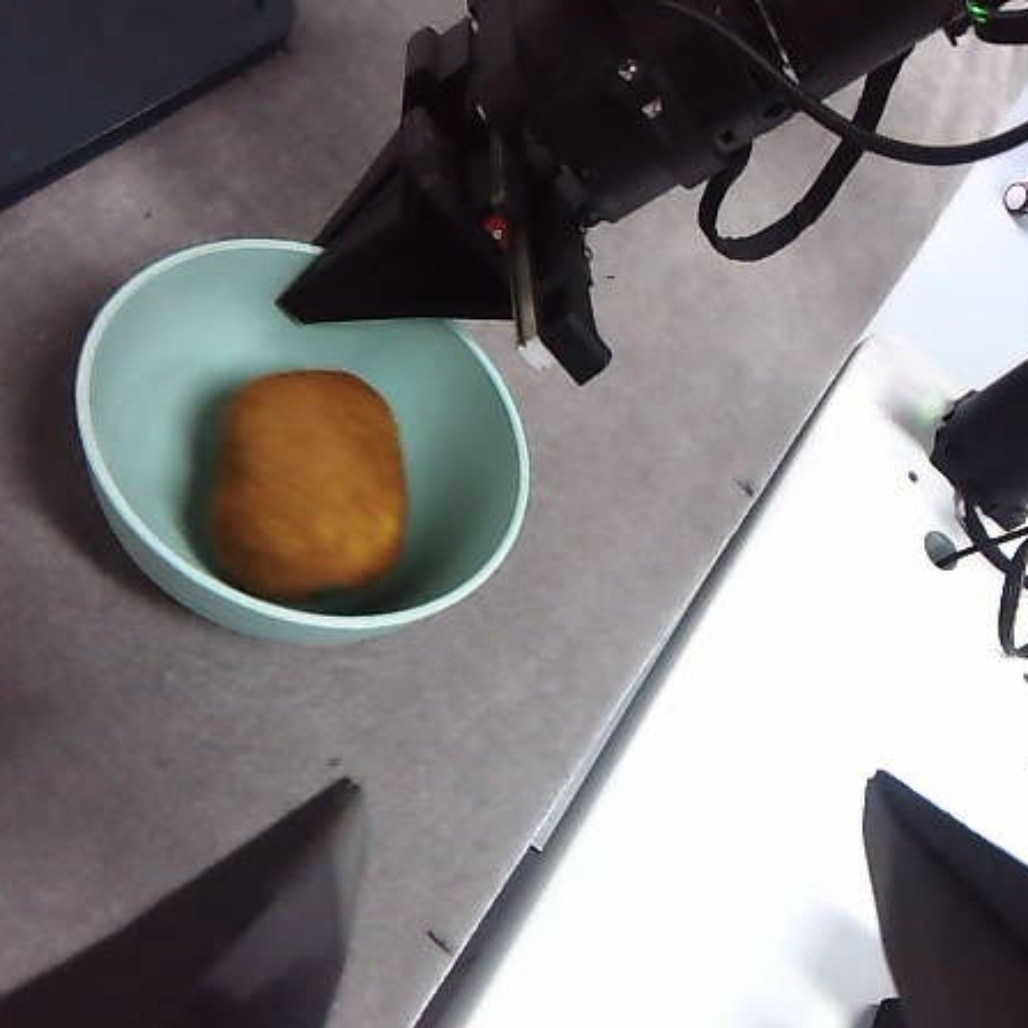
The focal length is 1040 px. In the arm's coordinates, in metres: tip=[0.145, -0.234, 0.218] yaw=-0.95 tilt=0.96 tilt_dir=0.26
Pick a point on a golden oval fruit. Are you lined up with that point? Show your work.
Golden oval fruit: pixel (307, 484)
Going straight down, the gripper lands at: (290, 999)
Offset right in the image ≈ -0.024 m
Offset up in the image ≈ 0.123 m
Image right, in the arm's axes = (cos(yaw), sin(yaw)) = (cos(-0.95), sin(-0.95)) = (0.582, -0.813)
Image up, in the arm's axes = (-sin(yaw), cos(yaw)) = (0.813, 0.582)
Move = offset right · image right + offset up · image up = -0.024 · (0.582, -0.813) + 0.123 · (0.813, 0.582) = (0.086, 0.091) m
Goal = tip + move = (0.145, -0.234) + (0.086, 0.091) = (0.231, -0.143) m
Length of the move = √(0.086² + 0.091²) = 0.125 m
Lined up (within 0.02 m)? 0.125 ≥ 0.02, so no
